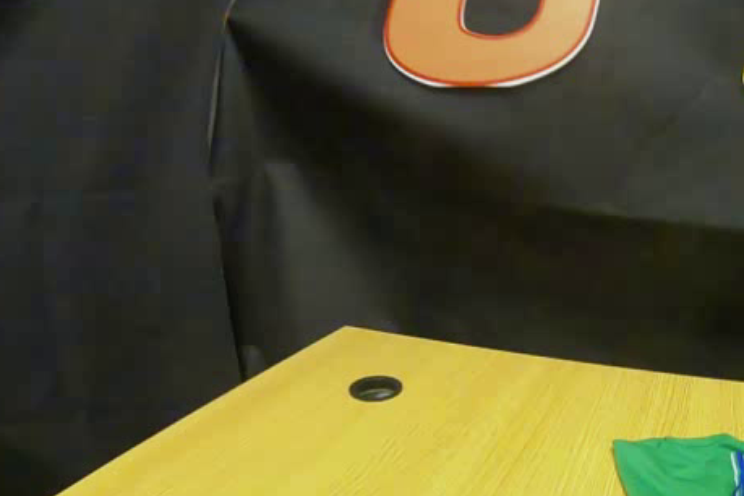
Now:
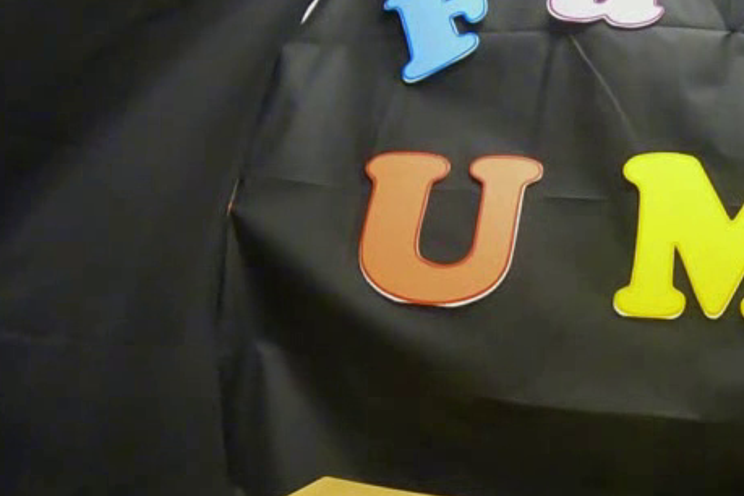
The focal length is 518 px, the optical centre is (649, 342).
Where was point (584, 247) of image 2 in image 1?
[697, 8]
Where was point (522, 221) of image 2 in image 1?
out of view
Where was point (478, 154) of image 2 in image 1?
out of view
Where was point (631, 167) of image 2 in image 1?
out of view
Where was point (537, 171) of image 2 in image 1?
out of view
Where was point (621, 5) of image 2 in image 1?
out of view
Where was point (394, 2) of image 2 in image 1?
out of view
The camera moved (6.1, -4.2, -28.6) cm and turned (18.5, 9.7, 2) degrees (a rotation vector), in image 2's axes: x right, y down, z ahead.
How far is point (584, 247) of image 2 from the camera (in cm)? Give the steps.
Match in image 1: (697, 8)
Lens distortion: too large to triangulate
Estimated depth ≈ 78.7 cm
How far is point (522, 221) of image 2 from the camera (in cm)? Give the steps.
Match in image 1: out of view, so can't triangulate
Estimated depth ≈ 78.5 cm
